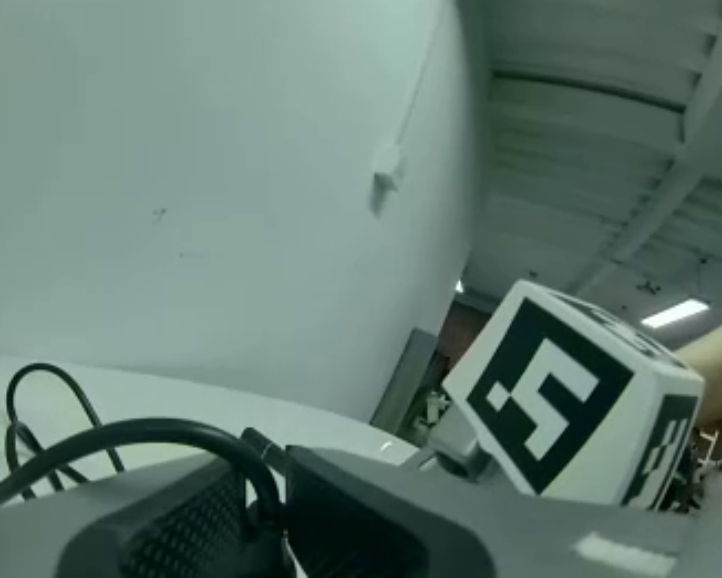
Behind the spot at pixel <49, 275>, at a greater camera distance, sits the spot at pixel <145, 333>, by 131 mm.
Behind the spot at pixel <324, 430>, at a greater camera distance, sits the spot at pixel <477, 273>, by 4938 mm.
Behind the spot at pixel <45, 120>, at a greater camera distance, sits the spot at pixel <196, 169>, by 176 mm.
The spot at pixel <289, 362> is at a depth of 738 mm.
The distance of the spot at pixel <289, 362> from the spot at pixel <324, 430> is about 235 mm.
